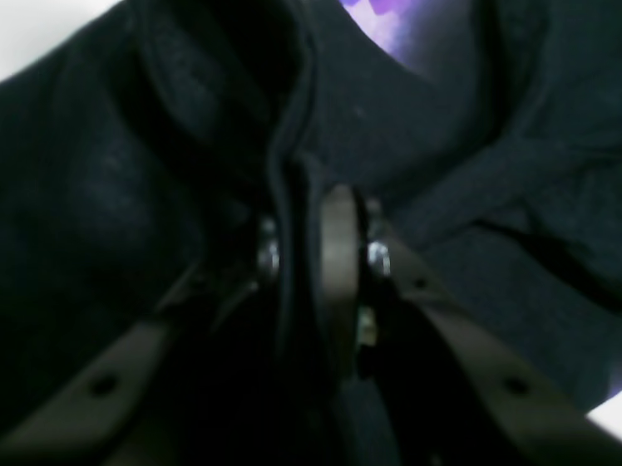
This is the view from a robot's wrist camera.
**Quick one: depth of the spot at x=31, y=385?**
13.4 cm.

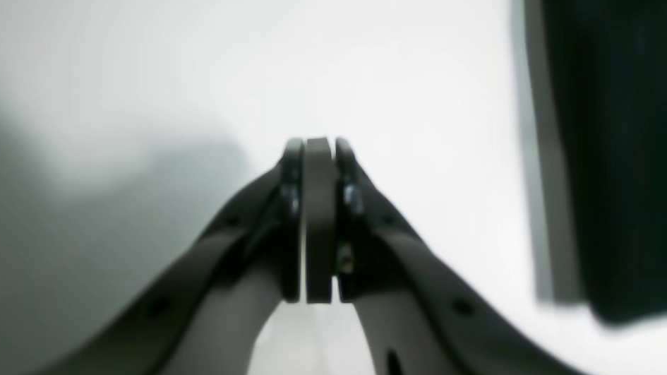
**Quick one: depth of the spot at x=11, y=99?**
17.2 cm.

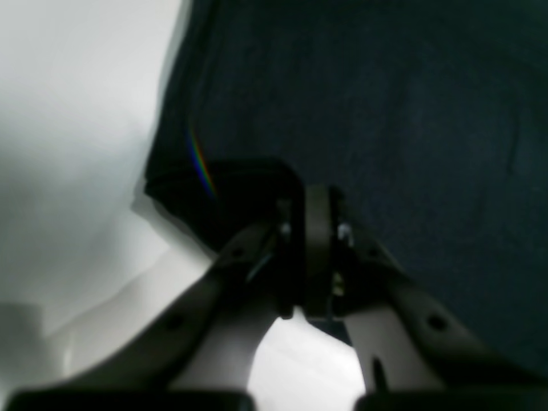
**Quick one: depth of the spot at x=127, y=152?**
17.0 cm.

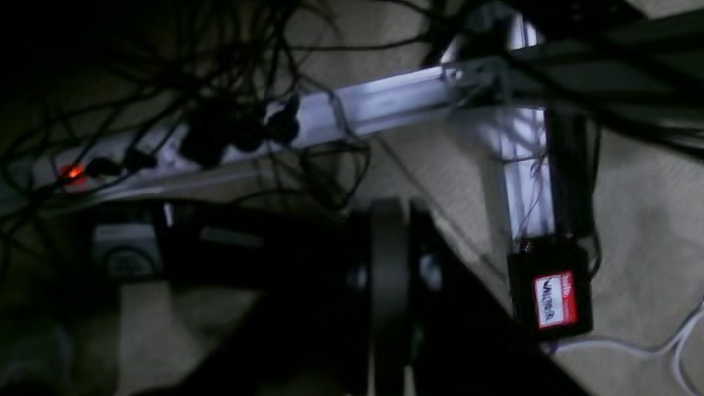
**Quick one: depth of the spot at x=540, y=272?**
58.6 cm.

